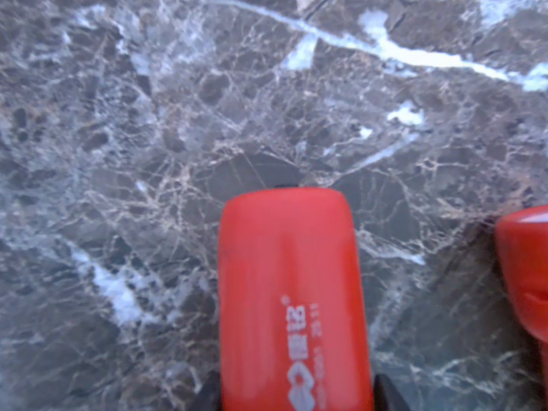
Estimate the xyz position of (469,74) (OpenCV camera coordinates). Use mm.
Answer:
(69, -44, 115)

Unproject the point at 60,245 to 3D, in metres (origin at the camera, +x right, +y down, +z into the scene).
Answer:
(-0.061, 0.011, 0.104)

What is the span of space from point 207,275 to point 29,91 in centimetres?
7.4

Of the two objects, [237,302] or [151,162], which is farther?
[151,162]

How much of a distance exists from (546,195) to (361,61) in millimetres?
79

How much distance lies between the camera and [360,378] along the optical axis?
0.078 m

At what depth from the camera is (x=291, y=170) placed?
109mm

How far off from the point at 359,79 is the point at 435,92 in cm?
2.8

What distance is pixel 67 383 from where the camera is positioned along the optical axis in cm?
10.1

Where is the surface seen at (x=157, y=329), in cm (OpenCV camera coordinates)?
(-3.3, 3.4, 10.3)

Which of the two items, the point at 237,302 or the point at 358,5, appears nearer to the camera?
the point at 237,302

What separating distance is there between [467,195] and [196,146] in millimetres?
91

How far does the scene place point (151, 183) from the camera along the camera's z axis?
0.107 meters

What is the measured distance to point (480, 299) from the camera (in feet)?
0.358

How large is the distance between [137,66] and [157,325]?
7.4cm

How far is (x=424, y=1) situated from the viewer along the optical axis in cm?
11.6

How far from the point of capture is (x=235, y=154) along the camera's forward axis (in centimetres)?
10.9

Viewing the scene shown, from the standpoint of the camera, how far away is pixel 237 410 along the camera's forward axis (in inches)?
3.03

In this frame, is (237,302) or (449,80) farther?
(449,80)

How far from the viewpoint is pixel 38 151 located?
10.6 cm
